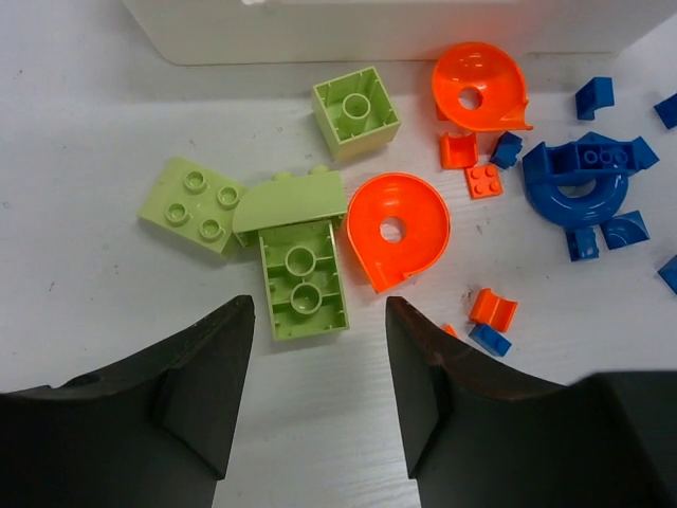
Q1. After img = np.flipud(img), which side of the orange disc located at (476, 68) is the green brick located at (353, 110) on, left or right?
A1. left

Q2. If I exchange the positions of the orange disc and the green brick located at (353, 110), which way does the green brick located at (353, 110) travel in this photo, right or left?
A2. right

